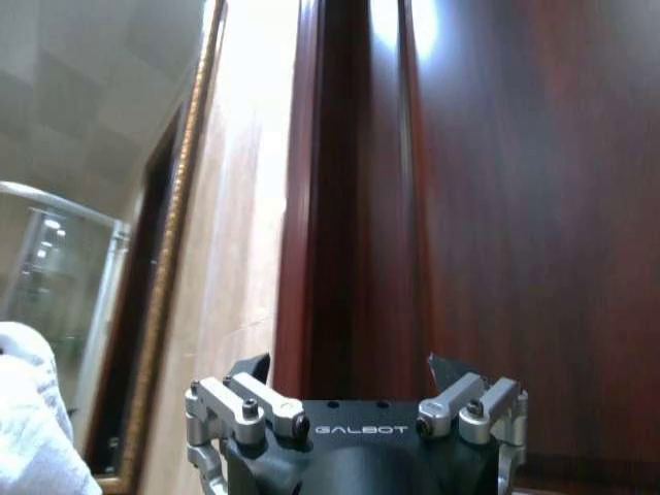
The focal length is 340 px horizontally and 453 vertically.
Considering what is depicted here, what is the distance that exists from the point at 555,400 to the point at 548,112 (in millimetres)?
279

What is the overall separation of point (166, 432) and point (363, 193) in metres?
0.545

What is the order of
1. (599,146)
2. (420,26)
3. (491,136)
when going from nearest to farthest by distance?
1. (599,146)
2. (491,136)
3. (420,26)

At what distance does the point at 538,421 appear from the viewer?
37.2 centimetres

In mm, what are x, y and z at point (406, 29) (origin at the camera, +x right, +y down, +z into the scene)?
(145, -322, 654)

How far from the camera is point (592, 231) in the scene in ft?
1.243

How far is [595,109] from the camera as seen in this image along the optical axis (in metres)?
0.406

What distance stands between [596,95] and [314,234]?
406 millimetres

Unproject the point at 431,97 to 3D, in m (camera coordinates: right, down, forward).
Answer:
(0.181, -0.209, 0.614)

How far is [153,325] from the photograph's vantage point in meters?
0.752

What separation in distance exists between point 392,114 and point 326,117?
13.5 cm

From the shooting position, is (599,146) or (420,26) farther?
(420,26)

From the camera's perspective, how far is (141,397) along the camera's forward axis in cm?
71.1

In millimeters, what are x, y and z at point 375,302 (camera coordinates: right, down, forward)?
(77, 70, 598)

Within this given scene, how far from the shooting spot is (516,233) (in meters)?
0.444

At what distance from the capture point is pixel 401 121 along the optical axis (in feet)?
2.174

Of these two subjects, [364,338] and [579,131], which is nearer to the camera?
[579,131]

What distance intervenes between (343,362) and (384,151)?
1.076 ft

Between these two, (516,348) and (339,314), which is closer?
(516,348)

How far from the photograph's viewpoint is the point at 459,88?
0.575 meters

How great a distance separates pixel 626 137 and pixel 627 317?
0.153 metres

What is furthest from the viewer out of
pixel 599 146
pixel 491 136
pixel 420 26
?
pixel 420 26

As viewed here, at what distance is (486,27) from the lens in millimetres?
562
